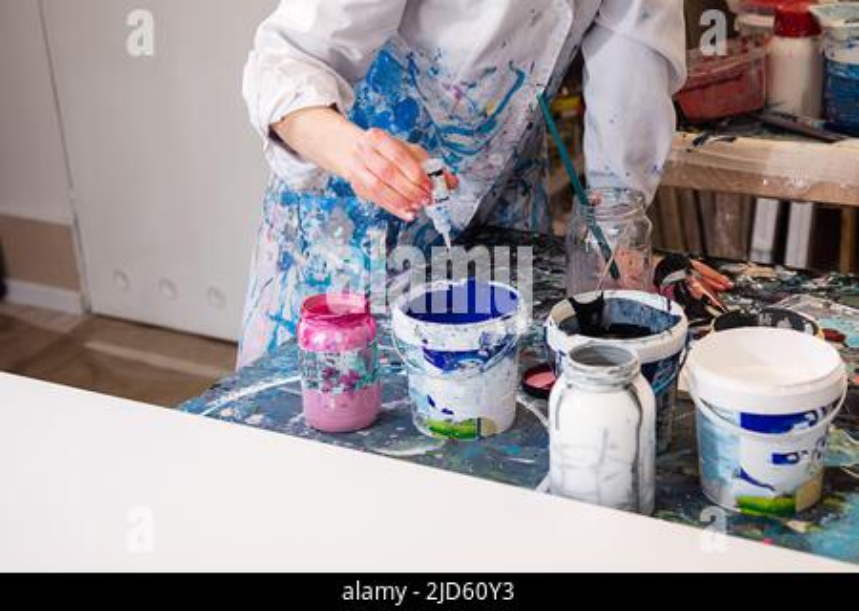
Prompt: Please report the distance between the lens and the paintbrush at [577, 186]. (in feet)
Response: ~6.5ft

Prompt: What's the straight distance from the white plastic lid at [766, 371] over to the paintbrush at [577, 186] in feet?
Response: ~1.1ft

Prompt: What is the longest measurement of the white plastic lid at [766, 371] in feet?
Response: ~0.5ft

